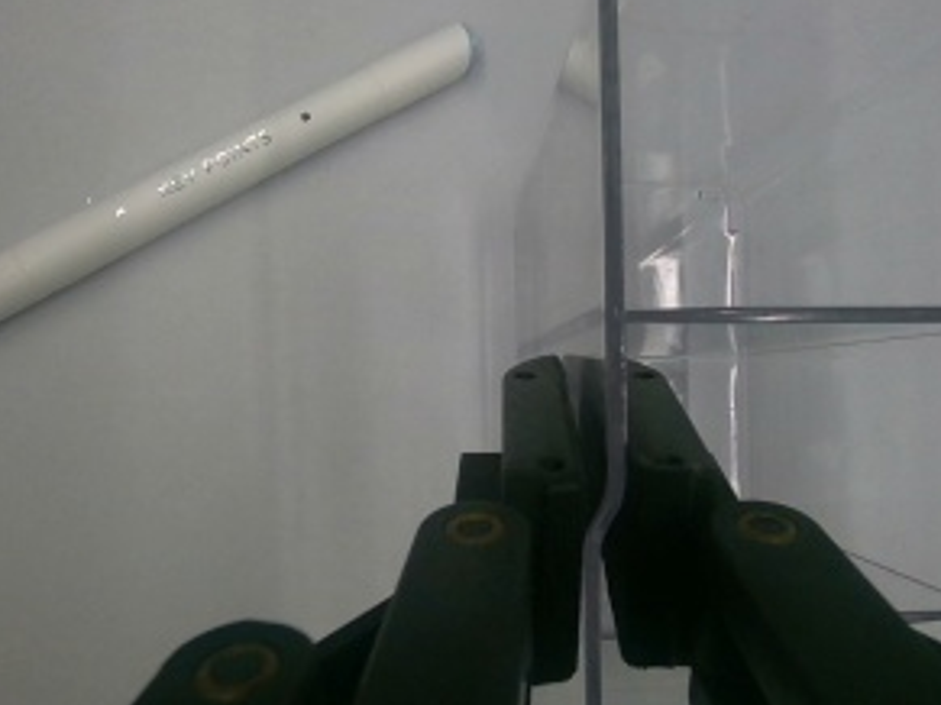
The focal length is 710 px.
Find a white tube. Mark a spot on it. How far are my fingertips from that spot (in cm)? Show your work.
Where the fingertips would meet: pixel (559, 409), depth ≈ 11.2 cm
White tube: pixel (189, 182), depth ≈ 16.9 cm
Forward = object depth − fingertip depth = 16.9 − 11.2 = 5.7 cm
Right of the fingertips ≈ -8.5 cm
Down from the fingertips ≈ -5.1 cm
Distance = √(forward² + right² + down²) = √(5.7² + (-8.5)² + (-5.1)²) = 11.4 cm
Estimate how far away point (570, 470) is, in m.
0.076
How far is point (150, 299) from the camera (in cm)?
17.3
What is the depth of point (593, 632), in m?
0.077
